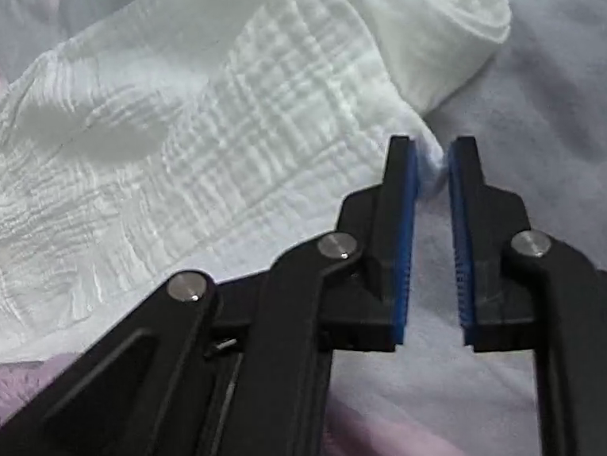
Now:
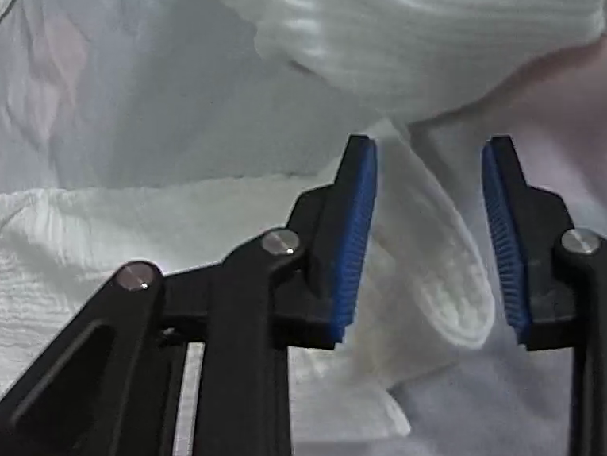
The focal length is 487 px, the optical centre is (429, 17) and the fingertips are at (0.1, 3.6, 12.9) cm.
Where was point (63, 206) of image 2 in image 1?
[71, 53]
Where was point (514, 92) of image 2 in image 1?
out of view
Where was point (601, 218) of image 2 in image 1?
out of view
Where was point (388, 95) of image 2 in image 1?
out of view
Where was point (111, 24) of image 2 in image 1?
out of view
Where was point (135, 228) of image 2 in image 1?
[140, 42]
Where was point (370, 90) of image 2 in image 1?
out of view
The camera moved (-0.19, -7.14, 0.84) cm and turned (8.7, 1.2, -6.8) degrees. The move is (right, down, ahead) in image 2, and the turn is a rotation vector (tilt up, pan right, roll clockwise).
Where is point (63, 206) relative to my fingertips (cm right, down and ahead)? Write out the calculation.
Same point in image 1: (71, 53)
Lens distortion: too large to triangulate
Estimated depth ~ 18.8 cm
Right of the camera ~ -19.3 cm
Down from the camera ~ 9.9 cm
From the fingertips = (right, down, depth) - fingertips = (-19.3, 9.9, 18.8) - (0.1, 3.6, 12.9) = (-19.4, 6.3, 5.9) cm
Between the fingers? no
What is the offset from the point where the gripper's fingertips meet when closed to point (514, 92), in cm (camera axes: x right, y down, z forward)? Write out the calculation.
Same point in image 1: out of view, so can't triangulate
Estimated depth ~ 16.0 cm
Right of the camera = (x - centre x) * depth / focal length = (514 - 429) * 16.0 / 487 = 2.8 cm
Down from the camera = (y - centre y) * depth / focal length = (92 - 17) * 16.0 / 487 = 2.5 cm
From the fingertips = (right, down, depth) - fingertips = (2.8, 2.5, 16.0) - (0.1, 3.6, 12.9) = (2.7, -1.1, 3.1) cm
Between the fingers? no
